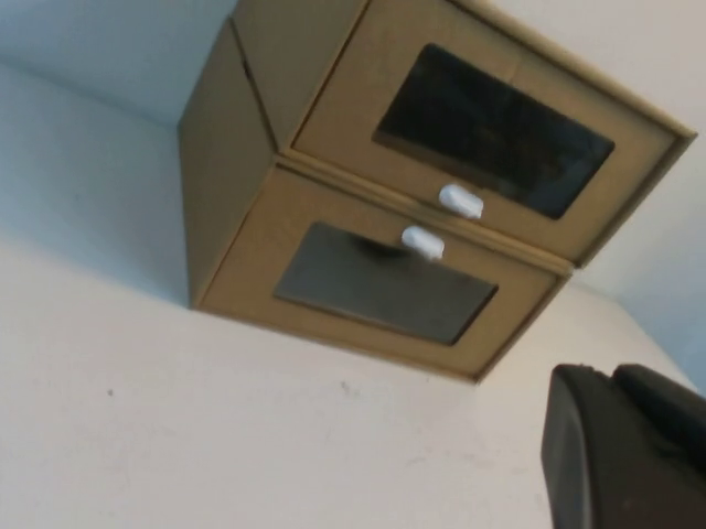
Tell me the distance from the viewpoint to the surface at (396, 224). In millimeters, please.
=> around 481 mm
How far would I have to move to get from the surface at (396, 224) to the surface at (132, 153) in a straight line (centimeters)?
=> around 27.2 cm
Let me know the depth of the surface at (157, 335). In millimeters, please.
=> around 434 mm
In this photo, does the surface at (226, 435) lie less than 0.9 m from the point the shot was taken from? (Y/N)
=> Y
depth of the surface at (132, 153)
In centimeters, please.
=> around 60.7 cm
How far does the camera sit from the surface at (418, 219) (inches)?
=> around 18.9 in
